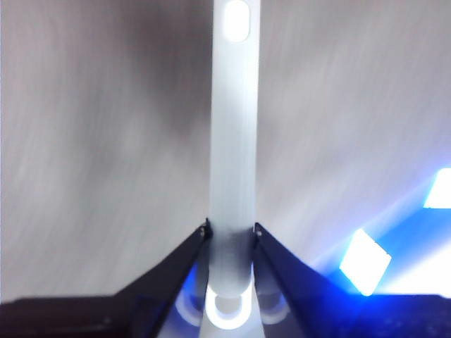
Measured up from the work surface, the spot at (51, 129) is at 0 mm.
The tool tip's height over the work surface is 102 mm.
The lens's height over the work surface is 232 mm.
